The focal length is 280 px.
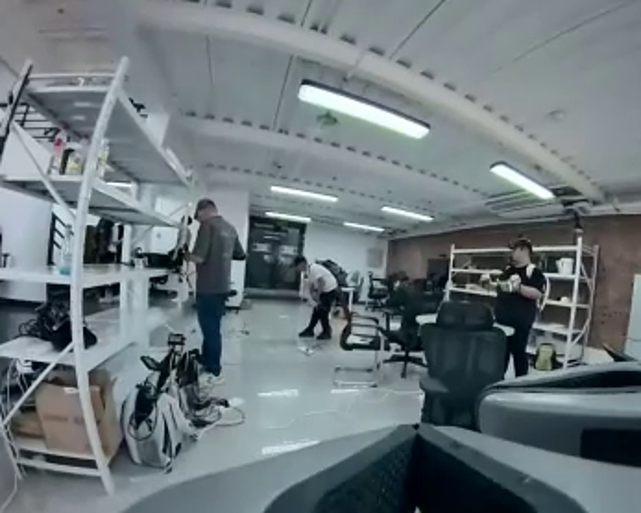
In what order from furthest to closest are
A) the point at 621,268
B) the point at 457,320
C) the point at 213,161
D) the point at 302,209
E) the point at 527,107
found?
1. the point at 302,209
2. the point at 213,161
3. the point at 621,268
4. the point at 527,107
5. the point at 457,320

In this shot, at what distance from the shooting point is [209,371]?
8.186 ft

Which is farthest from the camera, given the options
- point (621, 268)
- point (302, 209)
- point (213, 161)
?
point (302, 209)

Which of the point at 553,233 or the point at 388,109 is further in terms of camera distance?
the point at 553,233

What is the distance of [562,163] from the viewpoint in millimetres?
2590

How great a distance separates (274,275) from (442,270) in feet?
11.392

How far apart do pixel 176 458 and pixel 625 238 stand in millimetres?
5579

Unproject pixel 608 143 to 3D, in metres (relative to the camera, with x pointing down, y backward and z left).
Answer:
(-1.396, -1.886, -2.929)

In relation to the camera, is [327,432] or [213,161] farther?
[213,161]

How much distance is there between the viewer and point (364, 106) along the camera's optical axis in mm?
2196

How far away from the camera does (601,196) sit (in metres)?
2.768

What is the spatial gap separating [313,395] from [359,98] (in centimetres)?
256.5

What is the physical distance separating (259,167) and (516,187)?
446.4 cm

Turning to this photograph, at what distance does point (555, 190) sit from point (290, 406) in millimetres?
4628

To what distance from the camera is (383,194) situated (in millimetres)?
5419

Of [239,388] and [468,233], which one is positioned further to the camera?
[468,233]

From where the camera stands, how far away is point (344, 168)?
4656 mm

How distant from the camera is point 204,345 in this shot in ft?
8.234

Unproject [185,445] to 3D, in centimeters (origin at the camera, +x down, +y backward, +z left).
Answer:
(112.0, -151.9, 91.0)

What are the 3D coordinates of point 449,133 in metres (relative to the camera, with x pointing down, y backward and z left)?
(-1.492, -2.920, -1.421)

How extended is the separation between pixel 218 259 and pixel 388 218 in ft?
12.937

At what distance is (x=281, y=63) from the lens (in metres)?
2.375

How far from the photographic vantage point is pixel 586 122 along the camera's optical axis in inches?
71.16
